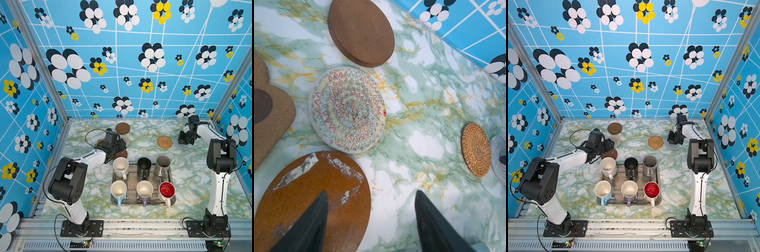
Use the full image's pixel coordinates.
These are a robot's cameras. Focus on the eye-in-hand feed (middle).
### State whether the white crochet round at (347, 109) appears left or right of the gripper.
Left

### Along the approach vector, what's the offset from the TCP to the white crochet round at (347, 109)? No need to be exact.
10 cm

